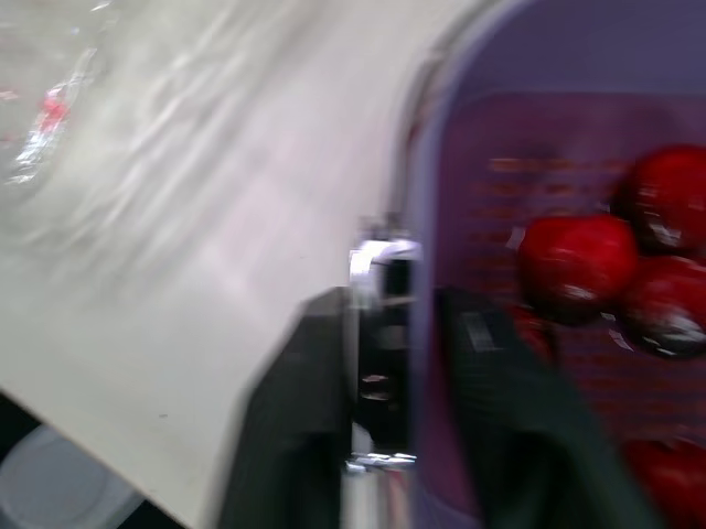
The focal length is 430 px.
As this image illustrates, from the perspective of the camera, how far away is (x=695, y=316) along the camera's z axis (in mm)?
104

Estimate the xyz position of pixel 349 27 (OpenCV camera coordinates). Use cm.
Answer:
(-0.1, -8.5, 15.2)

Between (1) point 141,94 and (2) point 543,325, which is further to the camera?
(1) point 141,94

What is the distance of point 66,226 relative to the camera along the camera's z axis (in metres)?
0.16

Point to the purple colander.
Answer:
[496,165]

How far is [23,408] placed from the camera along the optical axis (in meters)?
0.16

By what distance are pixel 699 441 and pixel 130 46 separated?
21.6 cm

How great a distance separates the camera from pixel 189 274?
6.24 inches

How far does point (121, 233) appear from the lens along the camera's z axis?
0.16 meters

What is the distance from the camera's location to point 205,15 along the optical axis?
0.498 ft

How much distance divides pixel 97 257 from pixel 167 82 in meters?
0.07

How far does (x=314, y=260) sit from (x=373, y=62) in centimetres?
7.4

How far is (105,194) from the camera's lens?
157 millimetres

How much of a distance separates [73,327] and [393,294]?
0.462 feet

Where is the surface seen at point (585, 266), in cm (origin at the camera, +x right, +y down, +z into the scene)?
(5.7, 0.0, 10.4)

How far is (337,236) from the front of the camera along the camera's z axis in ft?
0.51

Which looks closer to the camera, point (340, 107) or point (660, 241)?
point (660, 241)

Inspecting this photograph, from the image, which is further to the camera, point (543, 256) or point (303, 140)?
point (303, 140)
